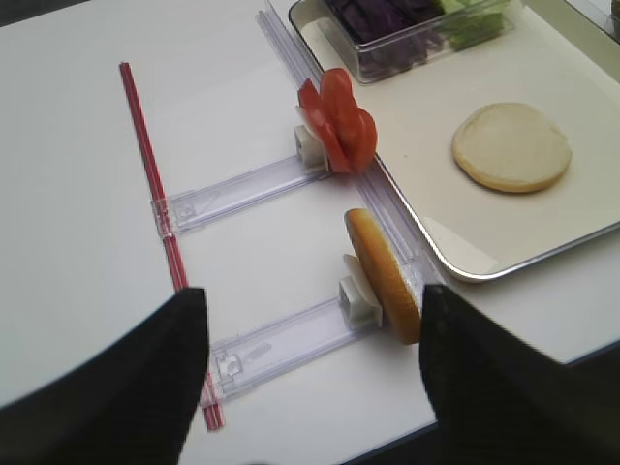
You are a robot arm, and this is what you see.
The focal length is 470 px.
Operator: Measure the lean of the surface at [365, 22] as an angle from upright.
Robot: Around 76 deg
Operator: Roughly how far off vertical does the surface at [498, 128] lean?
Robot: Around 86 deg
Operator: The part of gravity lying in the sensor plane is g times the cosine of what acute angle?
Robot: Around 59 deg
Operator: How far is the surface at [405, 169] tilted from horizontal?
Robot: Around 1 deg
